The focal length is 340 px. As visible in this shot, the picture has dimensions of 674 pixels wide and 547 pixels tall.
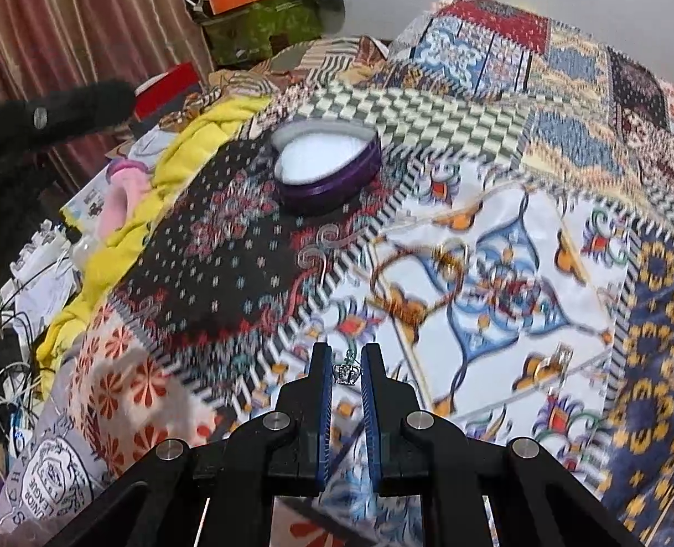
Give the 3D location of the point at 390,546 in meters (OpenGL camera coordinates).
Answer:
(0.024, -0.124, -0.117)

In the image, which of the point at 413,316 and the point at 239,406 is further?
the point at 413,316

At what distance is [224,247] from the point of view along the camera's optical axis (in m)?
0.260

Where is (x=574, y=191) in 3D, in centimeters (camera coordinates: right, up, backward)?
(19.0, 6.5, -22.0)

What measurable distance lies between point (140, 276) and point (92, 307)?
231mm

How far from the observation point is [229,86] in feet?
2.725

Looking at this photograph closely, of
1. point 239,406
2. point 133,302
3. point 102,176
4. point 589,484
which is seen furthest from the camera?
point 102,176

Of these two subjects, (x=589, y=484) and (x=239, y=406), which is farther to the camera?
(x=239, y=406)

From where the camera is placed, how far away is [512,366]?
17.5cm

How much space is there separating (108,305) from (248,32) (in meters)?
1.481

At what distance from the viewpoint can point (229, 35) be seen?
1286 millimetres

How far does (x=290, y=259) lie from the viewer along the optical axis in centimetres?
24.2

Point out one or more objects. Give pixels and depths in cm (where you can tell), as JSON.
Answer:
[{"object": "cloth", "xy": [51, 474]}, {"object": "tiny silver crown charm", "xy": [347, 373], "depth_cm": 18.5}]

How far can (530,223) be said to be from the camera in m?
0.217

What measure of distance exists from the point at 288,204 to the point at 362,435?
183 millimetres

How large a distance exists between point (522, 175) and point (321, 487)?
0.265m

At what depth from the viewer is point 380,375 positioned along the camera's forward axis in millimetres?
98

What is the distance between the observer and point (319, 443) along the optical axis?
7.3 centimetres
